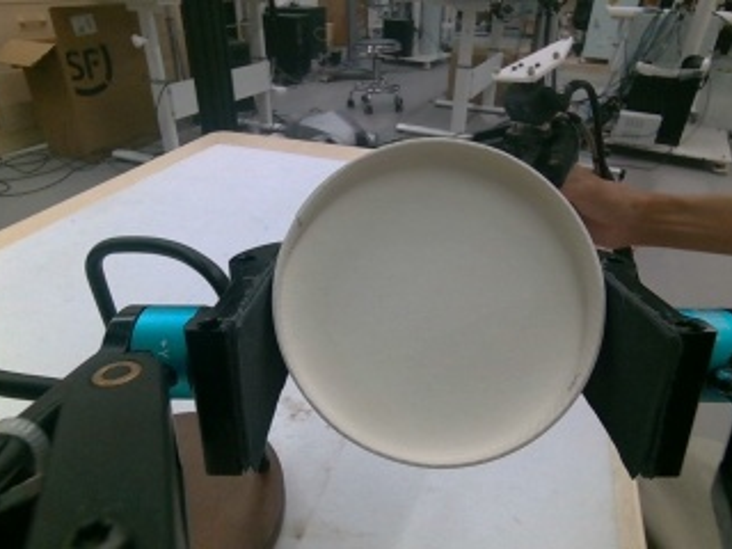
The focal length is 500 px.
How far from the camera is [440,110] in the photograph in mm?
3175

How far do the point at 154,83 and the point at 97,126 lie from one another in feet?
1.25

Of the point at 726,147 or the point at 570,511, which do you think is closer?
the point at 570,511

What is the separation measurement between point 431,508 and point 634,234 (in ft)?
1.06

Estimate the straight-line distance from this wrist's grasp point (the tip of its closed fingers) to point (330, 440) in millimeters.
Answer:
184

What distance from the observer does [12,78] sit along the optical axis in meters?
2.20

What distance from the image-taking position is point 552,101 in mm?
391

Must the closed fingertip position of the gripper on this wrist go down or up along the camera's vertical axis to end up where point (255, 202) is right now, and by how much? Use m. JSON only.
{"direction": "up", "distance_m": 0.085}

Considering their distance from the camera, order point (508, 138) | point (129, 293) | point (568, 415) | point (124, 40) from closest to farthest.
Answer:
point (568, 415) → point (129, 293) → point (508, 138) → point (124, 40)

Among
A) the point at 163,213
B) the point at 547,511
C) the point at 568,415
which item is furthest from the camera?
the point at 163,213

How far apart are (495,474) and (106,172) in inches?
88.42

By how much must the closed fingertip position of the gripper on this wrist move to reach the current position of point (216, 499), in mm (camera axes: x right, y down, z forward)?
(-82, 97, 118)

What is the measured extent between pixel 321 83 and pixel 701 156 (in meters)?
2.53

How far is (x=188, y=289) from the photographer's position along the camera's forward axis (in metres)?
0.40

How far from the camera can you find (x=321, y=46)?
3.69 metres

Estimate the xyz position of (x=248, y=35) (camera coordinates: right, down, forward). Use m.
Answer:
(-0.653, -1.331, 2.775)

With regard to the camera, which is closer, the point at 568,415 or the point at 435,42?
the point at 568,415

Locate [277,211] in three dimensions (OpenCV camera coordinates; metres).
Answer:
(-0.091, -0.066, 0.523)

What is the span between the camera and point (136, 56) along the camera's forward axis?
2302 mm

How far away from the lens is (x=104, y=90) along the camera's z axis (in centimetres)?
221.8

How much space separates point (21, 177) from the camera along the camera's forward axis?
2050 millimetres

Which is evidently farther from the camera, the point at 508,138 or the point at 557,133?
the point at 508,138

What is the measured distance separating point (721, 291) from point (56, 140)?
9.082 feet

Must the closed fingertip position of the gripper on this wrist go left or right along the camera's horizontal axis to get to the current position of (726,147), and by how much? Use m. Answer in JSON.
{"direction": "right", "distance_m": 2.032}

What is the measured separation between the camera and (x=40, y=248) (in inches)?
17.61

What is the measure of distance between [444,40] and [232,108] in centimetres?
338.2

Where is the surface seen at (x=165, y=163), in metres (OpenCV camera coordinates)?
(-0.262, -0.146, 0.660)
